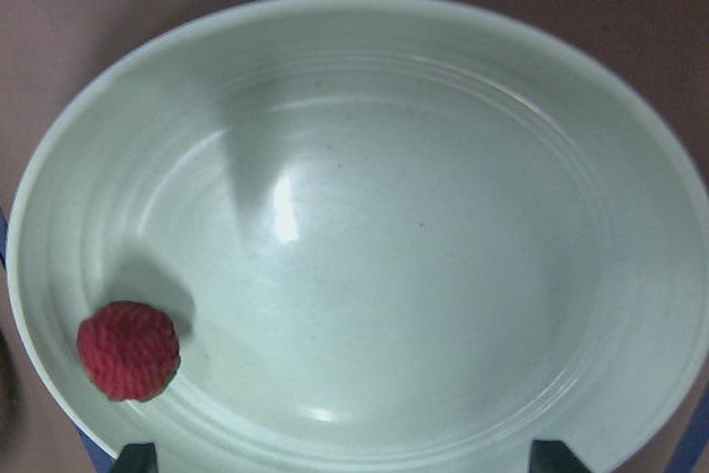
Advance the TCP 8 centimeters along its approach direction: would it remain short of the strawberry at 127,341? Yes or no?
No
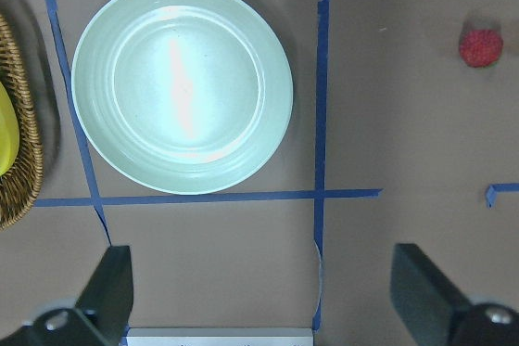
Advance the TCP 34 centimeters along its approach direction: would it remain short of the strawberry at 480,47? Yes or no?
No
